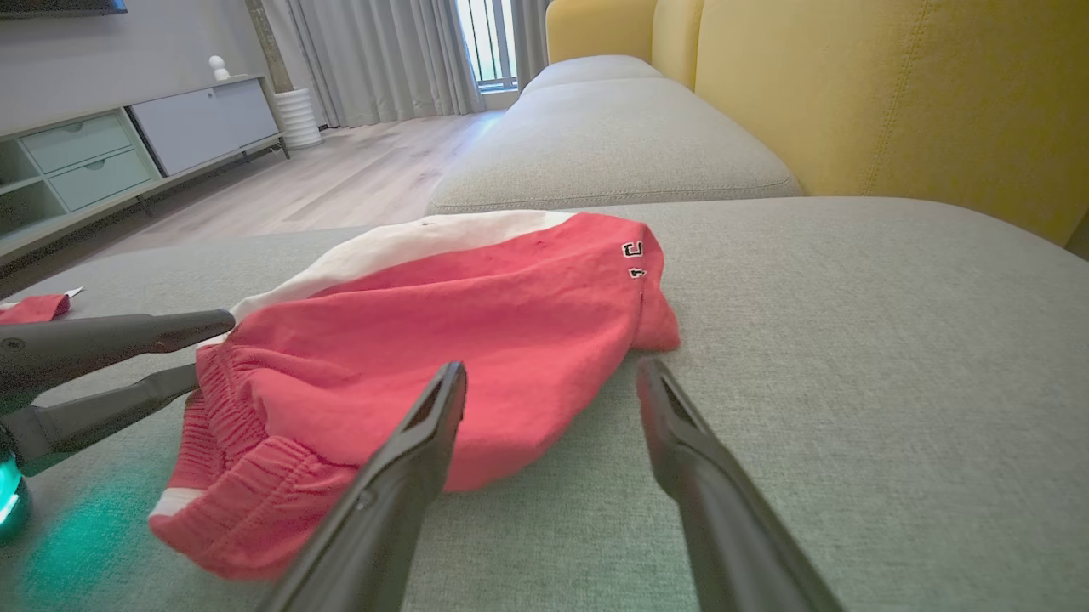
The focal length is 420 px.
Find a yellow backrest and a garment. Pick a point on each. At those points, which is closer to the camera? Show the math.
Yellow backrest: pixel (913, 99), depth: about 43.7 cm
Garment: pixel (515, 291), depth: about 19.3 cm
Depths: 19.3 < 43.7
Answer: garment
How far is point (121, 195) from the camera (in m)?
1.729
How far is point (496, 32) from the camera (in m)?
3.242
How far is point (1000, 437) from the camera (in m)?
0.164
